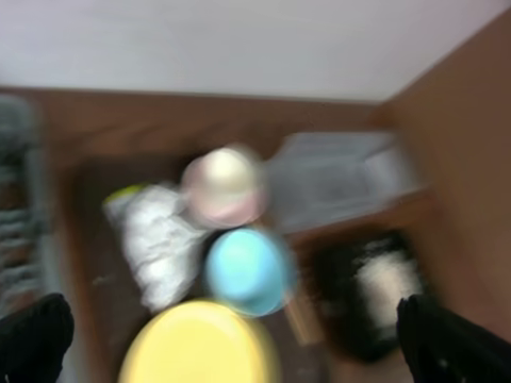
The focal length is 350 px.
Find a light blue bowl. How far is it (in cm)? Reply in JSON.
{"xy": [248, 265], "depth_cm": 52.6}
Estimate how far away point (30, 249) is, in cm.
39.2
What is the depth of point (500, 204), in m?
0.82
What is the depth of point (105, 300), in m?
0.41
